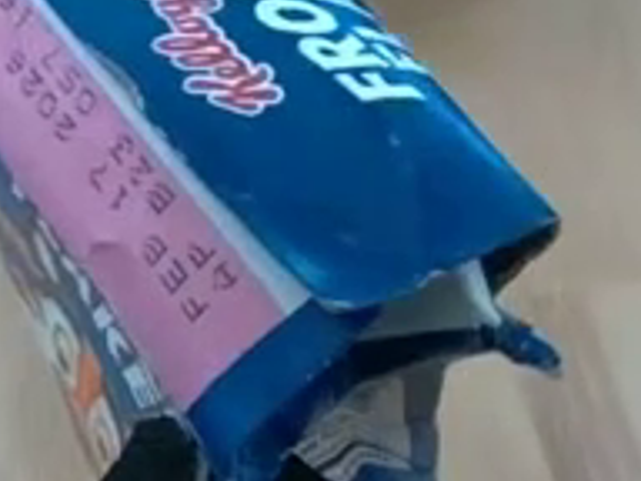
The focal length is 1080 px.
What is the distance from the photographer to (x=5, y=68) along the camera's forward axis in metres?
0.094

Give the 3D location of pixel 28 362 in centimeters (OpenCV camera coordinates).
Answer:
(-8.8, 3.7, 31.6)

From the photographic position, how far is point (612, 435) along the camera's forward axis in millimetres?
307

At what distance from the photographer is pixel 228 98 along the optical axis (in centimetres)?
8.9

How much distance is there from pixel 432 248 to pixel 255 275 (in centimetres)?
1.3

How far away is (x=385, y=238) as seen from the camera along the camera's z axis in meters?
0.083

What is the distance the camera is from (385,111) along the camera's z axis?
0.090 meters

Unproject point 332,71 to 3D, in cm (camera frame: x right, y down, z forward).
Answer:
(0.0, -1.4, 9.2)

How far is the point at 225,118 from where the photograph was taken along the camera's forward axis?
0.288 ft

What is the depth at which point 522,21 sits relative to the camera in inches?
16.15

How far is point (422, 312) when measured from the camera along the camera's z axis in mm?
85

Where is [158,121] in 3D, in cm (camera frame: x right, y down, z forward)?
(-1.3, -1.0, 8.8)

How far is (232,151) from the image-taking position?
8.6cm

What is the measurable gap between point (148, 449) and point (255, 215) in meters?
0.026

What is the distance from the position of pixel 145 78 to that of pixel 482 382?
0.788ft

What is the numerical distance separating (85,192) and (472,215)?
3.1 cm
